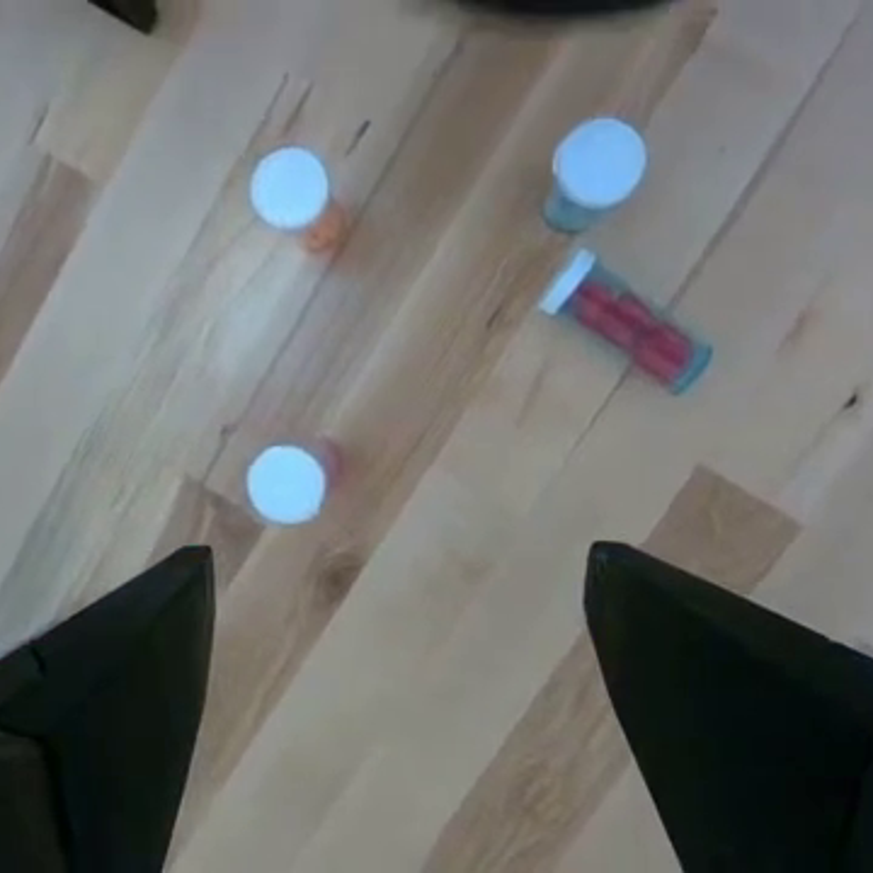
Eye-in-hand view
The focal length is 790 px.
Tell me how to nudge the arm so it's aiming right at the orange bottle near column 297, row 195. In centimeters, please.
To aim the arm at the orange bottle near column 297, row 195, jog it 2.1 cm left and 4.4 cm up.
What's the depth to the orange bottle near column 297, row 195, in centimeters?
The camera is separated from the orange bottle near column 297, row 195 by 25.6 cm.
